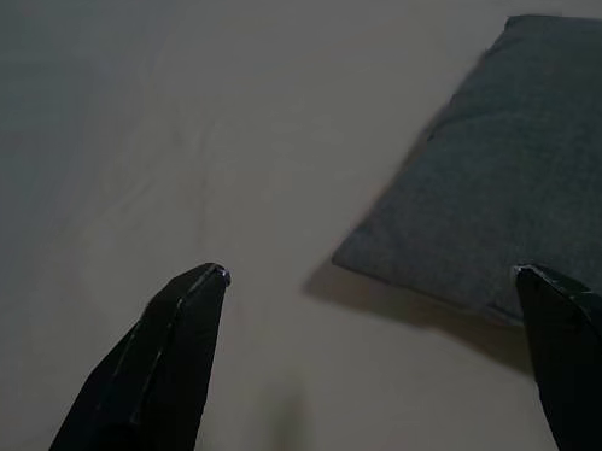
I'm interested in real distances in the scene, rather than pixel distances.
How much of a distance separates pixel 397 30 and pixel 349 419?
422mm

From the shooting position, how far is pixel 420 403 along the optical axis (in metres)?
0.306

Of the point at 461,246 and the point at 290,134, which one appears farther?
the point at 290,134

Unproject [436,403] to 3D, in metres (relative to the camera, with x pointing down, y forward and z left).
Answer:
(0.112, 0.304, -0.085)

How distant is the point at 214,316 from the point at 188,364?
19 millimetres

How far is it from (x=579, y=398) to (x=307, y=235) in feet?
1.016

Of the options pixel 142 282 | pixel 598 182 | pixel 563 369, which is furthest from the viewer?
pixel 142 282

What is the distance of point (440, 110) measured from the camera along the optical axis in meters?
0.457

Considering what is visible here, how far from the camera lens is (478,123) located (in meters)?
0.307

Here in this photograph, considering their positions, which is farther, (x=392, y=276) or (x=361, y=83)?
(x=361, y=83)

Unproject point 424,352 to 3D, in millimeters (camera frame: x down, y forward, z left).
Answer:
(84, 323, -82)

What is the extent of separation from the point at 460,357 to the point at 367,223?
111 mm

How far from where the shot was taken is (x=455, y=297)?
0.267 meters

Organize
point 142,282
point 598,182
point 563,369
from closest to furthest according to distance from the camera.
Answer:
point 563,369
point 598,182
point 142,282

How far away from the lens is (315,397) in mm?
315

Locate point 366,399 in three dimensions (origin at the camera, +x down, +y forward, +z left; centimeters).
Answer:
(11.0, 31.0, -4.1)

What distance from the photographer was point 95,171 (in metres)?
0.456

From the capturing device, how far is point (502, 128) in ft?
0.971

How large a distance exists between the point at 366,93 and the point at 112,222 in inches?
10.22

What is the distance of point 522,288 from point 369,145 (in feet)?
1.118

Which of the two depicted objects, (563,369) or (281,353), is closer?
(563,369)

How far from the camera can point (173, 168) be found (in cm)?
44.6

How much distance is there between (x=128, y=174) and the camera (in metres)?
0.448
